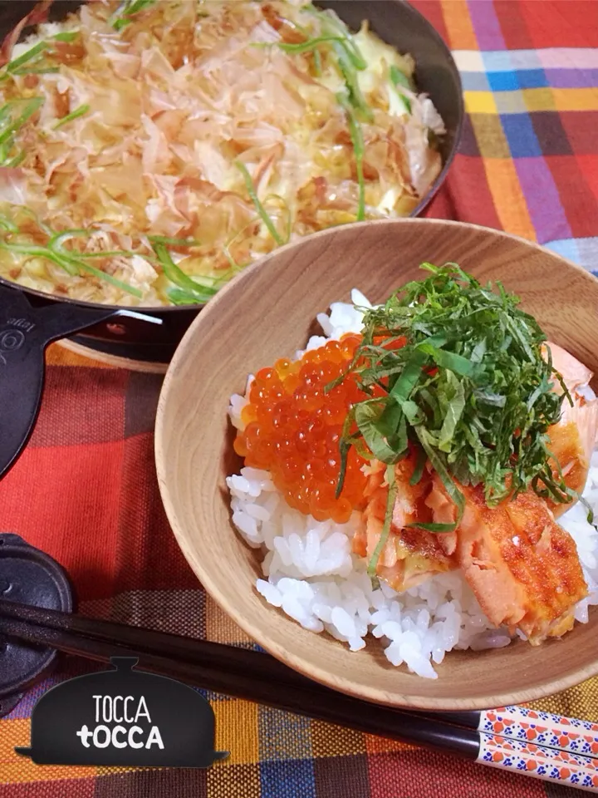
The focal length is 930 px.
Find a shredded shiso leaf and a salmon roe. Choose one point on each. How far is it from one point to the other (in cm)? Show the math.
Shredded shiso leaf: at (456, 390), depth ≈ 23.1 cm
Salmon roe: at (306, 431), depth ≈ 25.1 cm
Offset across the image ≈ 3.9 cm
Depth offset = 25.1 - 23.1 = 2.0 cm
Straight-line distance = √(offset across the image² + depth offset²) = √(3.9² + 2.0²) = 4.4 cm
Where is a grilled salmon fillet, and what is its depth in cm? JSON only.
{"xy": [514, 559], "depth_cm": 23.0}
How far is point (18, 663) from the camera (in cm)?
28.2
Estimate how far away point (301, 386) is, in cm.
26.0
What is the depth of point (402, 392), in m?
0.233
